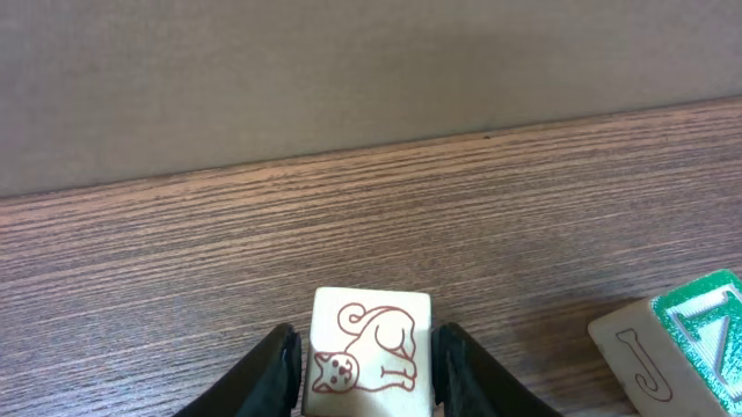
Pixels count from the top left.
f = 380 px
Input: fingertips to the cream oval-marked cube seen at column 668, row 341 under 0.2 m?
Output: yes
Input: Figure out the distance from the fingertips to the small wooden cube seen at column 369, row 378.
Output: 1.0 cm
